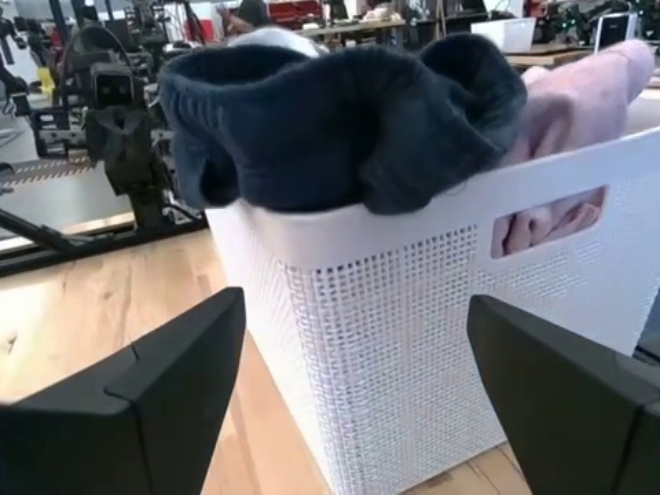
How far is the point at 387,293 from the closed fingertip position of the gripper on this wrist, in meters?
0.107

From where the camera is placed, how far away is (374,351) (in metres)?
0.230

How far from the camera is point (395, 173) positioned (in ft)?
0.535

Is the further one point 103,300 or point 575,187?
point 103,300

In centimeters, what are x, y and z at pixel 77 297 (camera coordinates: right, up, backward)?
(-34.0, -6.7, -58.2)

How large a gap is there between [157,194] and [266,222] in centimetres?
59.2

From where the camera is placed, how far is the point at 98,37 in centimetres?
54.6

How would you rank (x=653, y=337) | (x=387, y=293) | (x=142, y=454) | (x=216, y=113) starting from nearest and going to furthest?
(x=142, y=454) < (x=216, y=113) < (x=387, y=293) < (x=653, y=337)

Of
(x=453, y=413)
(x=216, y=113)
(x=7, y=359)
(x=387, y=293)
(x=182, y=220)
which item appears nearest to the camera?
(x=216, y=113)

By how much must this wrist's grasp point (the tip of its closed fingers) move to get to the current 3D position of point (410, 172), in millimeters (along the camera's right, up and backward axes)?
(22, 45, -51)

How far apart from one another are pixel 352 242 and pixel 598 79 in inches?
5.69

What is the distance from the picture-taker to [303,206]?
0.599 feet

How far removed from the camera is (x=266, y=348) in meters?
0.378

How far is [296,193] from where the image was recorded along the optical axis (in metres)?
0.178

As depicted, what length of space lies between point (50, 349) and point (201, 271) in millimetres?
203

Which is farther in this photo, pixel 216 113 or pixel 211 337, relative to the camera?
pixel 216 113

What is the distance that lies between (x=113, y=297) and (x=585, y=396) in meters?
0.600

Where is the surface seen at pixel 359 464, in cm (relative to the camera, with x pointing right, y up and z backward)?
(1.8, -13.2, -27.2)

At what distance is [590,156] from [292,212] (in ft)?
0.508

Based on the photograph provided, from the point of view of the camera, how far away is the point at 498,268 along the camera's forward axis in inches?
9.42

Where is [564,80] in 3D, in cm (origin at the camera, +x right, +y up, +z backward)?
(11.4, 8.1, -22.0)

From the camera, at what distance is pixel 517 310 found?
0.097 meters

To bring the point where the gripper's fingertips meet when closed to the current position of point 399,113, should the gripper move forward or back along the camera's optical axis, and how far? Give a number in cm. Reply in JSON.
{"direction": "forward", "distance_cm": 4.5}

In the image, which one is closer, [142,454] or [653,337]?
[142,454]

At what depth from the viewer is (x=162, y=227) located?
731 millimetres

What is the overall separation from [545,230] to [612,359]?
0.591 ft

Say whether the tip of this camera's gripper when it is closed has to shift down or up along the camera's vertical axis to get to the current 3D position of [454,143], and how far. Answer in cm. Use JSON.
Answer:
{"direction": "up", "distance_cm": 5.3}
